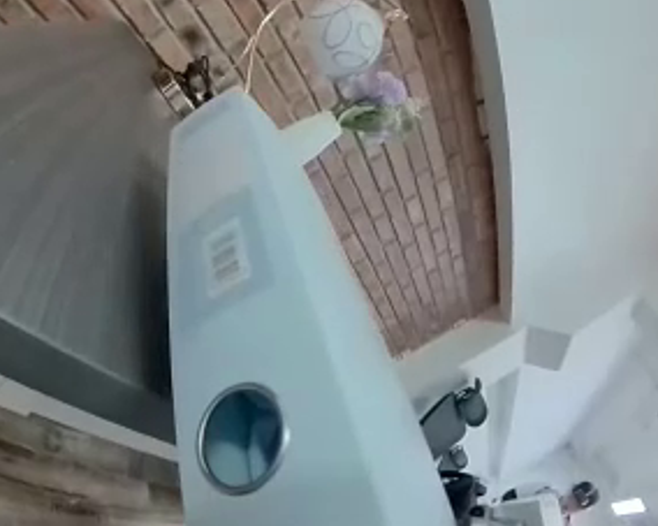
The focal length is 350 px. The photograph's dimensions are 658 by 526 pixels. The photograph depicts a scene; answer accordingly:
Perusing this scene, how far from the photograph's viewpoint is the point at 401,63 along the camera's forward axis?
0.913m

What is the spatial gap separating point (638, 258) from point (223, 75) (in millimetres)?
2220

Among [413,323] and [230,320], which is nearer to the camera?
[230,320]

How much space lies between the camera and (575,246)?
140.1 cm

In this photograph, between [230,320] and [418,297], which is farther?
[418,297]

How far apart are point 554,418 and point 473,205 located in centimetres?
345.5

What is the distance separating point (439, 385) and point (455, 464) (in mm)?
2070

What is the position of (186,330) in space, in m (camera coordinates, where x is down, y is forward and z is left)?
(0.023, 0.122, 0.053)

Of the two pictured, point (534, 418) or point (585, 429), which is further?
point (585, 429)

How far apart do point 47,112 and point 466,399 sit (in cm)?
178.0

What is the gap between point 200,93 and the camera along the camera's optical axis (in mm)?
614

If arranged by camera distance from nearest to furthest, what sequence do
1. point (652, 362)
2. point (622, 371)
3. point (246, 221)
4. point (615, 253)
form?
point (246, 221), point (615, 253), point (652, 362), point (622, 371)

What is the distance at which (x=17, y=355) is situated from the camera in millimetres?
87

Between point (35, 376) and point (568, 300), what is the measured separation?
1.981m

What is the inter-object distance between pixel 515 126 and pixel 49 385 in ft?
3.772

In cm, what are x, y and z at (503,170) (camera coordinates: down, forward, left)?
(-31.5, 108.1, -54.4)

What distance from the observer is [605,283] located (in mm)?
1571

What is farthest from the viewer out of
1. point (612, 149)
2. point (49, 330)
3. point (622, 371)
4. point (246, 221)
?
point (622, 371)

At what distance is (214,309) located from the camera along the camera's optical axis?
123 mm

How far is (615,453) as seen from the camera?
3651 millimetres

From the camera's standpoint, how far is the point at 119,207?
0.629 feet

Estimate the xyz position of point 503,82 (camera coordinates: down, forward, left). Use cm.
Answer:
(-49.2, 86.8, -44.1)

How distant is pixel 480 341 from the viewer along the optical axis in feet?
5.330
